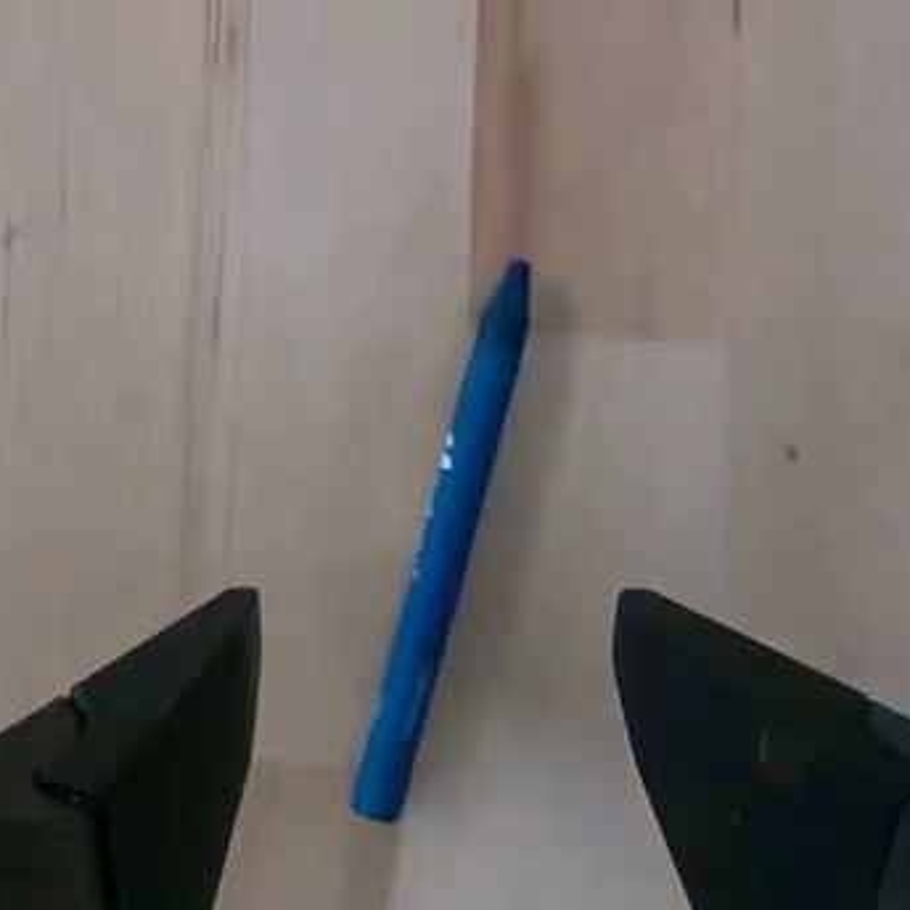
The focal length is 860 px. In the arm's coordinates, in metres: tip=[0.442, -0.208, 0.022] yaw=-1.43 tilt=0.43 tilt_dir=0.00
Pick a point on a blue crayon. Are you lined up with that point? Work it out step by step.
Blue crayon: at (445, 540)
Going straight down, the gripper lands at: (432, 619)
Offset right in the image: about 0.002 m
Offset up in the image: about 0.012 m
Image right, in the arm's axes = (cos(yaw), sin(yaw)) = (cos(-1.43), sin(-1.43)) = (0.140, -0.990)
Image up, in the arm's axes = (-sin(yaw), cos(yaw)) = (0.990, 0.140)
Move = offset right * image right + offset up * image up = 0.002 * (0.140, -0.990) + 0.012 * (0.990, 0.140) = (0.012, 0.000) m
New position = tip + move = (0.442, -0.208) + (0.012, 0.000) = (0.454, -0.208) m
Length of the move = sqrt(0.012^2 + 0.000^2) = 0.012 m
Lined up (within 0.02 m)? 0.012 < 0.02, so yes
